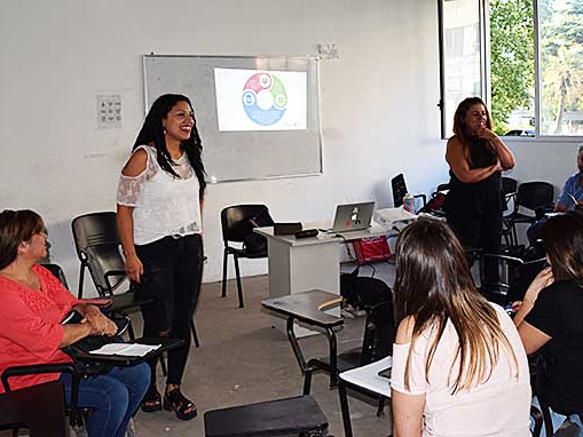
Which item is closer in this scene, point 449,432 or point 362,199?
point 449,432

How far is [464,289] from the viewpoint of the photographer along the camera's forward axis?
2032 mm

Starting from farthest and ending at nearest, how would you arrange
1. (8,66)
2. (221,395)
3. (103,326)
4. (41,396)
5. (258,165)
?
(258,165), (8,66), (221,395), (103,326), (41,396)

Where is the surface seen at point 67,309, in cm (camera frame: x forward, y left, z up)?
(336, 96, -39)

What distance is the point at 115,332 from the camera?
3282mm

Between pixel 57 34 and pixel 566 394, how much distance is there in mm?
5501

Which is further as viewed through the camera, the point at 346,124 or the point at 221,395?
the point at 346,124

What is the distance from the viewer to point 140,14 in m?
7.00

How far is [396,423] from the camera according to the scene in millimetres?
1977

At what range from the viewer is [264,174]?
25.2 feet

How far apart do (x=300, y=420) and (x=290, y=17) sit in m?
6.00

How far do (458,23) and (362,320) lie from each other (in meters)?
4.23

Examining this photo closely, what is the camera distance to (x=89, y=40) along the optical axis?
6.81 m

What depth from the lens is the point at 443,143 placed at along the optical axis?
8.78 m

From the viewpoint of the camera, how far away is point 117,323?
3.45 meters

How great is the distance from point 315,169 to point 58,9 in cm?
290

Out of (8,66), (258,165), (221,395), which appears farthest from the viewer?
(258,165)

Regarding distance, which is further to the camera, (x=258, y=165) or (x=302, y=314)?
(x=258, y=165)

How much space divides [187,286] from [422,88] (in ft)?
17.5

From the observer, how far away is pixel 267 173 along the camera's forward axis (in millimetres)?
7720

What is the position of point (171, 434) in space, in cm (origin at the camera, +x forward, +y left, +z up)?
(381, 59, -105)

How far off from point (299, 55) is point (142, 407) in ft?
15.1

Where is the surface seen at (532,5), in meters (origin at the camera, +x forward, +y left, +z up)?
(7.93, -2.48, 2.20)
